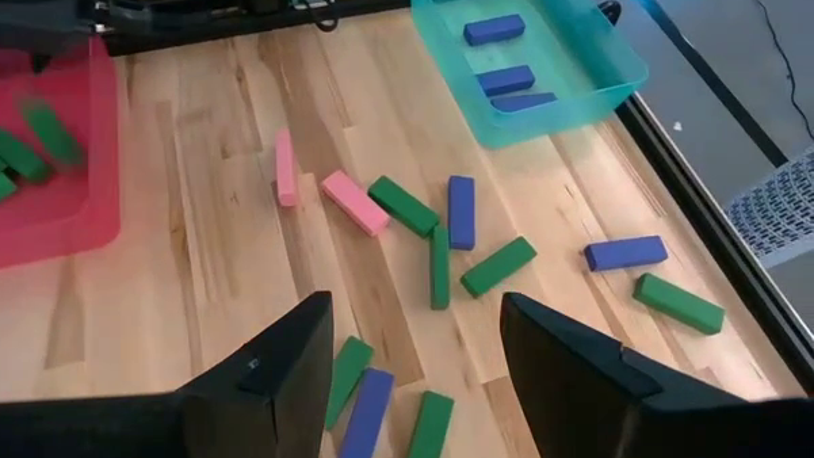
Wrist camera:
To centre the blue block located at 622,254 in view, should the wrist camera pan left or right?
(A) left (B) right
B
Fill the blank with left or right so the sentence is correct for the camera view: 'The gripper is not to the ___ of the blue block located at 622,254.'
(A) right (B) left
A
